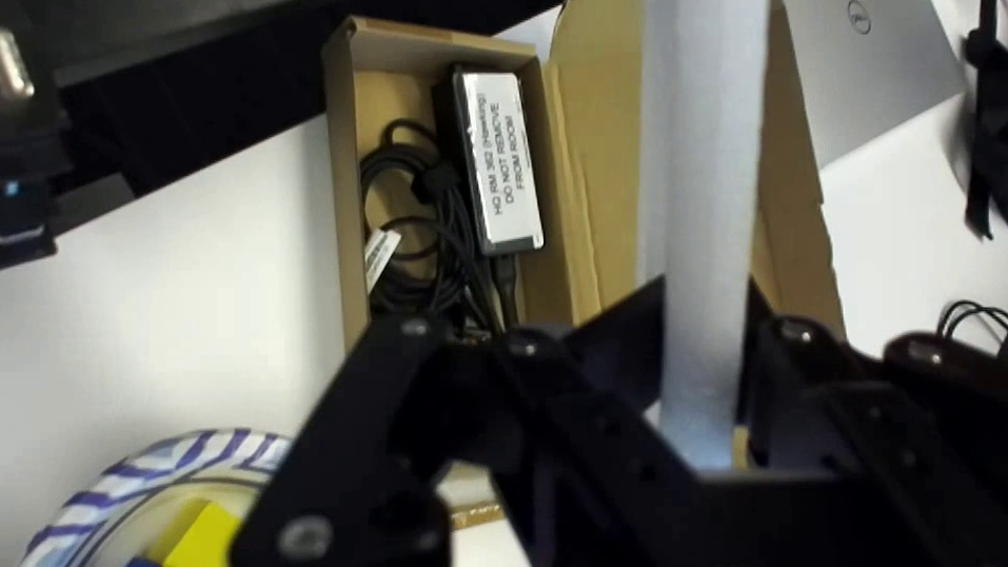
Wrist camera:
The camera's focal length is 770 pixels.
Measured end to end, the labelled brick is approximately 11 cm.
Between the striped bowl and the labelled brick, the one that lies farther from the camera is the labelled brick.
